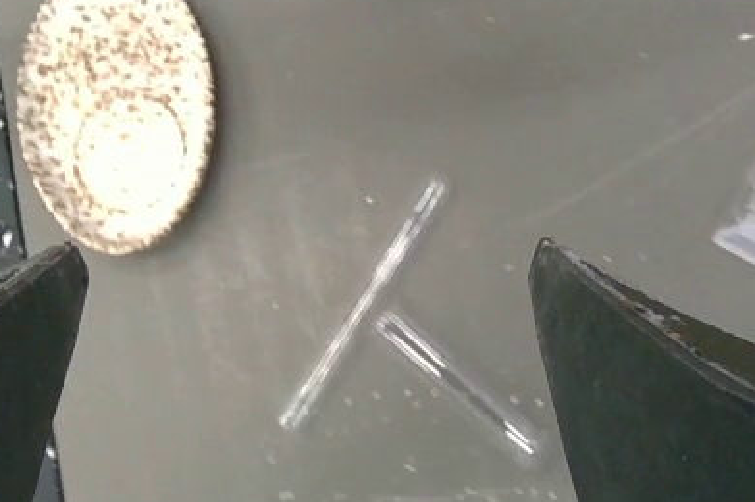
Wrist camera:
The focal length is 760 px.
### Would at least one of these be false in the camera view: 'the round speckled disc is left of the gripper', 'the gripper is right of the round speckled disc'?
no

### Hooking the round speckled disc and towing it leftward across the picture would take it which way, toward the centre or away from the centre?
away from the centre

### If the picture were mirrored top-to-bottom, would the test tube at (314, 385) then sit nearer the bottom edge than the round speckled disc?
no

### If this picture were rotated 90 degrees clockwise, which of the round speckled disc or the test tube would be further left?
the test tube

